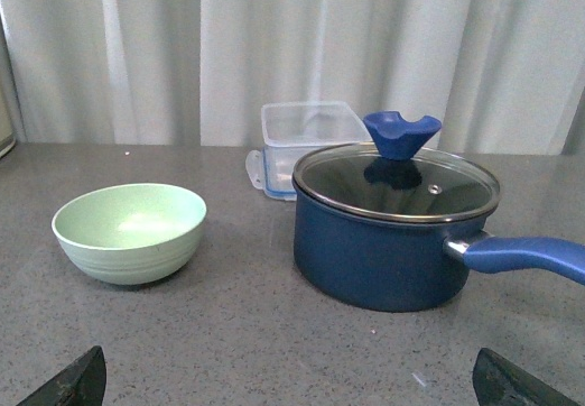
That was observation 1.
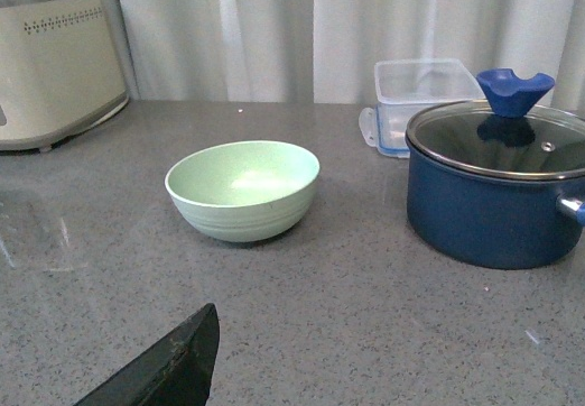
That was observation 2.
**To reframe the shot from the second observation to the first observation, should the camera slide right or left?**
right

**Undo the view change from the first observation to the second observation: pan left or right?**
right

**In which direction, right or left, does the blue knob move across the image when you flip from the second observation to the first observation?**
left

